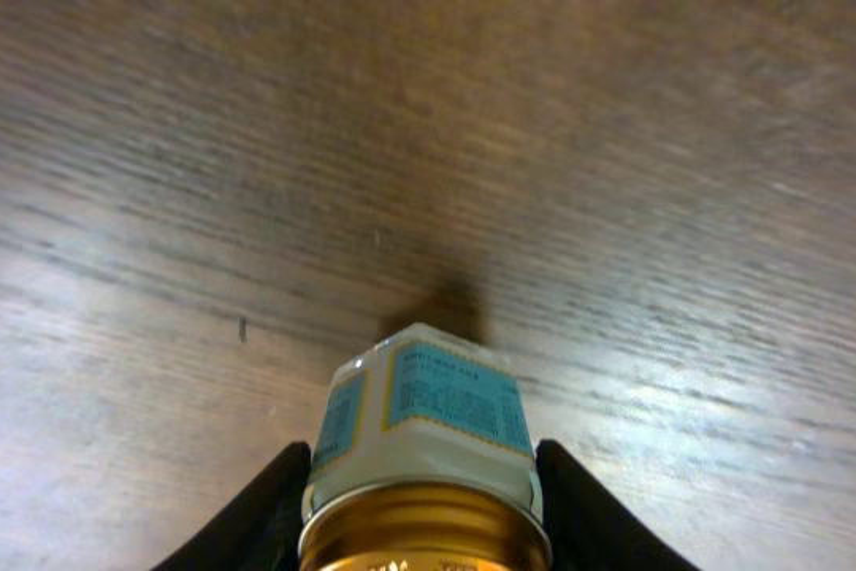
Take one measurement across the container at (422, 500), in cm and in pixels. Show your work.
Real size ≈ 3.5 cm
Edge pixels: (316, 447), (531, 447)
Size in pixels = 531 - 316 = 215 px
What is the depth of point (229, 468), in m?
0.145
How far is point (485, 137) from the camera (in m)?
0.099
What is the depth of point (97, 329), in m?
0.122
